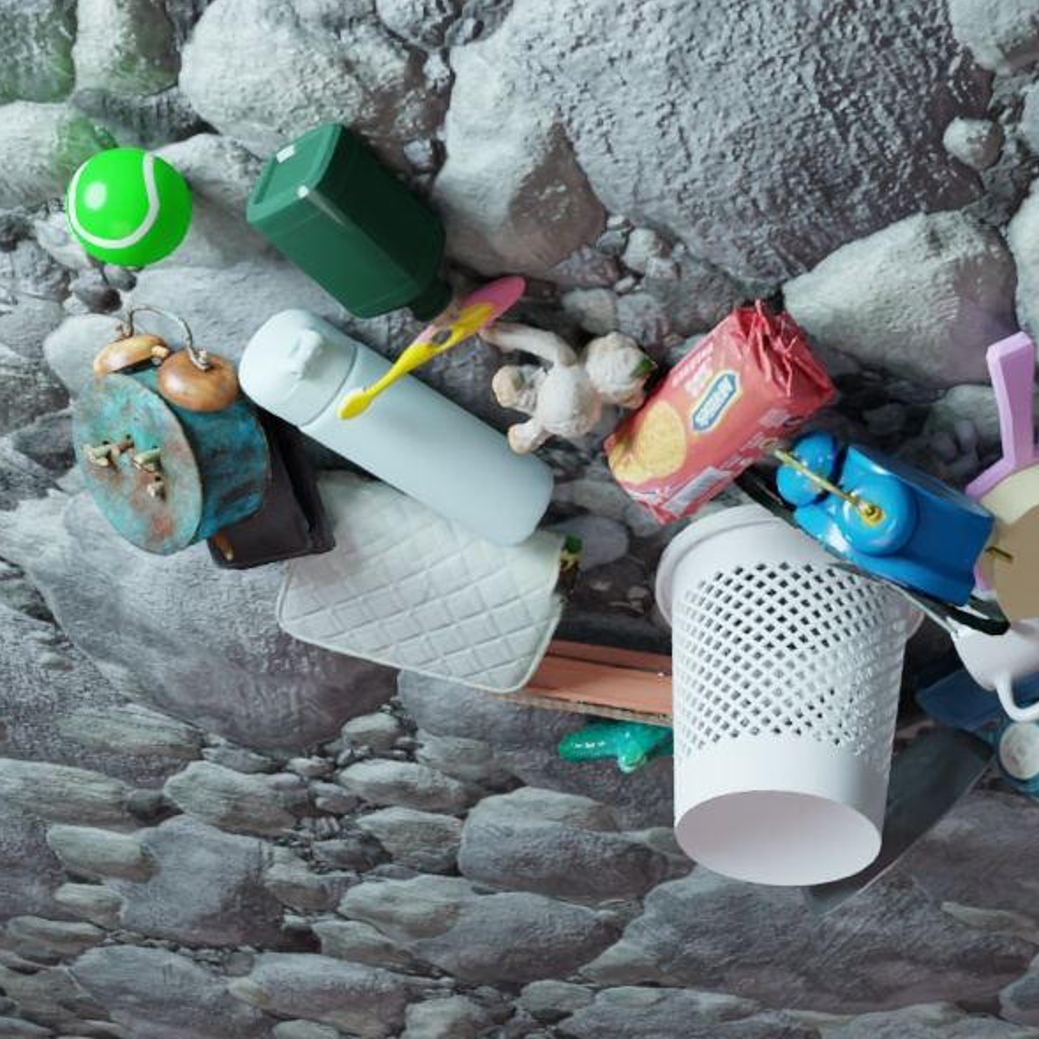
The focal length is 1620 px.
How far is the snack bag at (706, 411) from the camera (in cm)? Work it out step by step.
Edges: (621, 488), (804, 333)
Physical size parallel to the image plane ≈ 14.5 cm
Apparent size = √((804 − 621)² + (488 − 333)²) = 240 px
Depth = focal length × physical size ÷ apparent size = 1620 × 14.5 ÷ 240 = 97.9 cm
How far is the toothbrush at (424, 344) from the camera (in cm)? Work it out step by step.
Edges: (339, 418), (521, 277)
Physical size parallel to the image plane ≈ 13.6 cm
Apparent size = √((521 − 339)² + (418 − 277)²) = 230 px
Depth = focal length × physical size ÷ apparent size = 1620 × 13.6 ÷ 230 = 95.8 cm
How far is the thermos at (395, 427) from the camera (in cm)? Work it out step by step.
Edges: (251, 338), (541, 519)
Physical size parallel to the image plane ≈ 21.6 cm
Apparent size = √((541 − 251)² + (519 − 338)²) = 342 px
Depth = focal length × physical size ÷ apparent size = 1620 × 21.6 ÷ 342 = 102.3 cm
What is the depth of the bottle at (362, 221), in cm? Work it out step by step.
Edges: (275, 152), (444, 308)
Physical size parallel to the image plane ≈ 12.8 cm
Apparent size = √((444 − 275)² + (308 − 152)²) = 230 px
Depth = focal length × physical size ÷ apparent size = 1620 × 12.8 ÷ 230 = 90.2 cm
